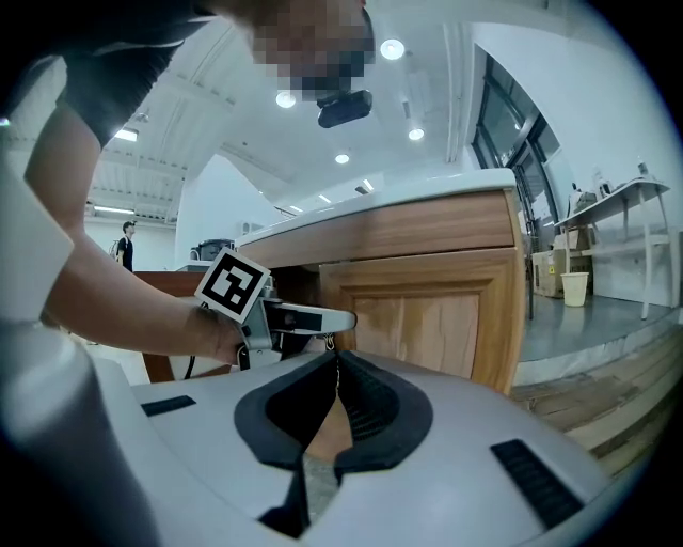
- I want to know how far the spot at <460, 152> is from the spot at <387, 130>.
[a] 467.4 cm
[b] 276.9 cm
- [b]
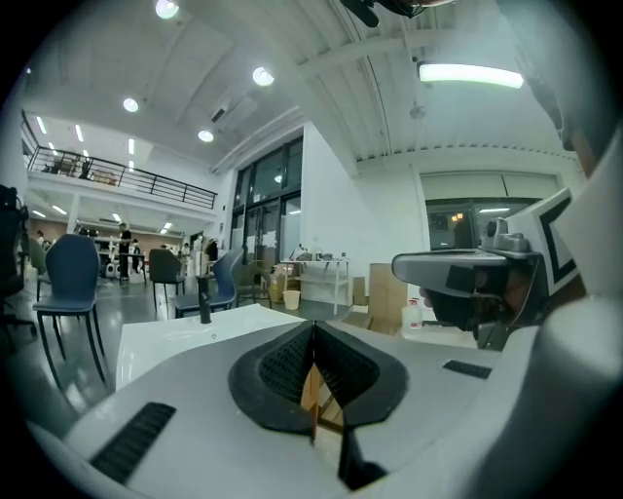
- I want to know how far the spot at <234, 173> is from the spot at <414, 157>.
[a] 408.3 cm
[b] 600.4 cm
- [b]
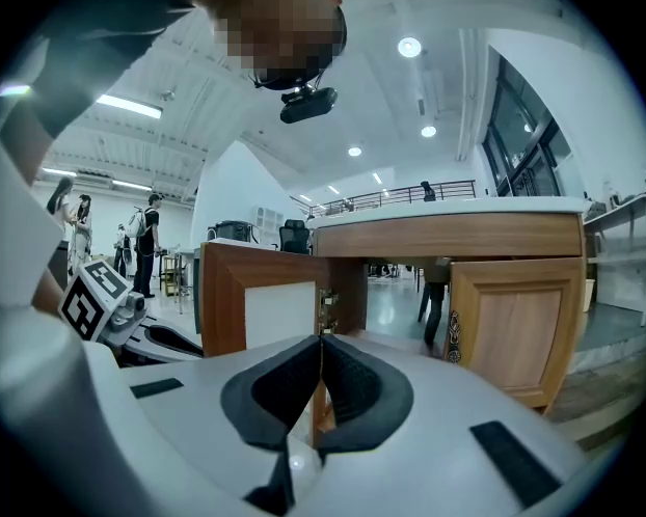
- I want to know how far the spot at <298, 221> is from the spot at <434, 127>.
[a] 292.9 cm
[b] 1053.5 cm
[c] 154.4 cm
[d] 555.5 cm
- [d]
